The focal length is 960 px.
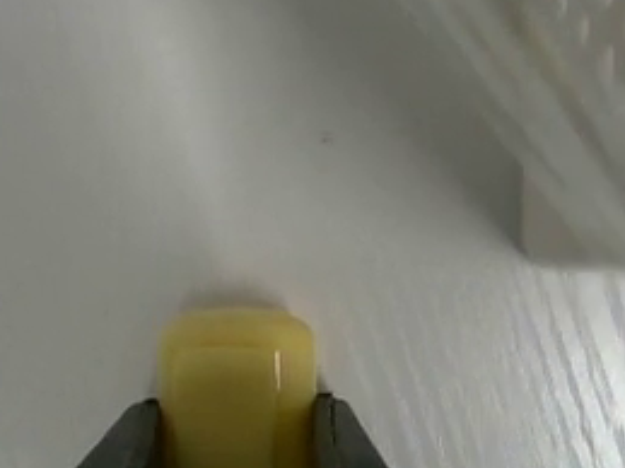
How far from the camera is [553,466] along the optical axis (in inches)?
5.95

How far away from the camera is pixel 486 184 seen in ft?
0.498

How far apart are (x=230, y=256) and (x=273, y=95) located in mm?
26

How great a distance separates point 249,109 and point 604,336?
66mm

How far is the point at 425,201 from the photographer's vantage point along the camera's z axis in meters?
0.151

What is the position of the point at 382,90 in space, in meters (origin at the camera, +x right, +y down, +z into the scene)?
(0.011, -0.022, 0.151)

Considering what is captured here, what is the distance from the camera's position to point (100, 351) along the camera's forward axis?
5.85 inches

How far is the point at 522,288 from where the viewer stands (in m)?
0.152

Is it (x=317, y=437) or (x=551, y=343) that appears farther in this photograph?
(x=551, y=343)

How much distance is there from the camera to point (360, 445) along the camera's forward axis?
0.396 ft

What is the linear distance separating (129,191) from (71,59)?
0.89 inches

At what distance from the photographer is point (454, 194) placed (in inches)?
5.96

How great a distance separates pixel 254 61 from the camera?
0.151 meters

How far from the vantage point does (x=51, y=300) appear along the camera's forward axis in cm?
14.9

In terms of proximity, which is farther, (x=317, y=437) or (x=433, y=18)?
(x=433, y=18)

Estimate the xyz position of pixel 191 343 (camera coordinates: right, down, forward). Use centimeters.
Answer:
(-1.7, 1.5, 13.2)

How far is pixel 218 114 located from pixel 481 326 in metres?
0.053

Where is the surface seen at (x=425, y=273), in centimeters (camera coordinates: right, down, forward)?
(1.8, 0.6, 15.1)
